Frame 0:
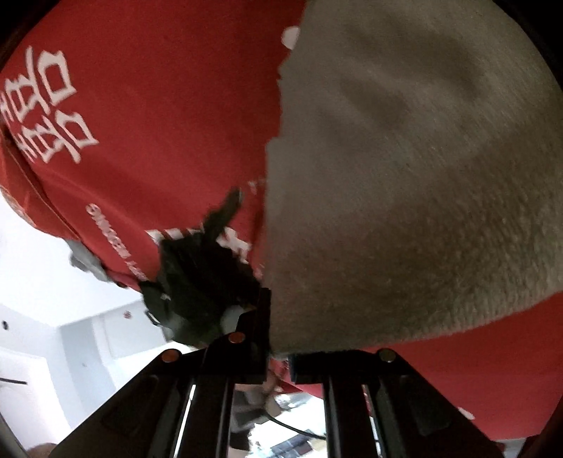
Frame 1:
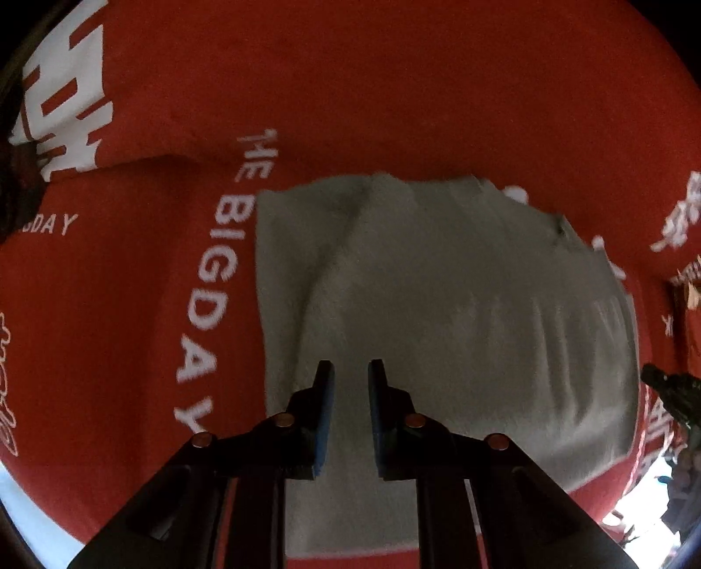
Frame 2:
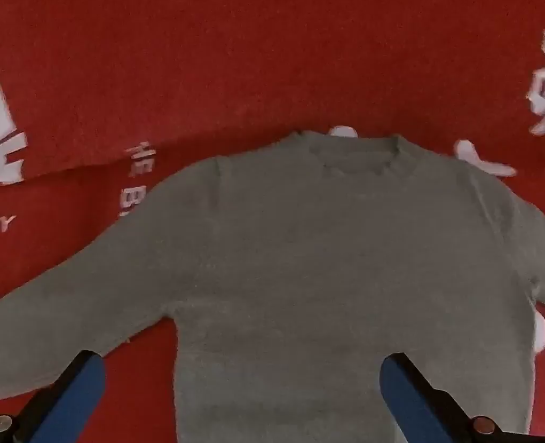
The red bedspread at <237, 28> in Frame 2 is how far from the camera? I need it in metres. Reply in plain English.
0.264 m.
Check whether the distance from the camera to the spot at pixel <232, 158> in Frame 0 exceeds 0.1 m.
yes
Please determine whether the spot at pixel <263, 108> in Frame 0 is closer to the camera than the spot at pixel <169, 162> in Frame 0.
yes
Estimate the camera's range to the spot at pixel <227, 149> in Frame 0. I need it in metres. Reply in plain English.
Roughly 0.288 m from the viewpoint.
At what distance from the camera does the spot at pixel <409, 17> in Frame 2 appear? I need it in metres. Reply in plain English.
Somewhere near 0.254 m.
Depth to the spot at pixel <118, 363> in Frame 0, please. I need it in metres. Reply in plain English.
It's roughly 1.770 m from the lens.
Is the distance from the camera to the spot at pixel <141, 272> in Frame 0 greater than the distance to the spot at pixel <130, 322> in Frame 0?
no
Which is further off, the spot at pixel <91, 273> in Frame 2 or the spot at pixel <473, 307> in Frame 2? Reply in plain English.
The spot at pixel <91, 273> in Frame 2 is farther.
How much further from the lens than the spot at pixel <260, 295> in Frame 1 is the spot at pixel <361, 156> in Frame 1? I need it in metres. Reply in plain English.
Roughly 0.056 m farther from the camera.
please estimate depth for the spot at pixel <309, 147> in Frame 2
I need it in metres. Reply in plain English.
Close to 0.355 m.
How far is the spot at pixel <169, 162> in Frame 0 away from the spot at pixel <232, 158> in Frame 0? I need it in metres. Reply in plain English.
Somewhere around 0.105 m.
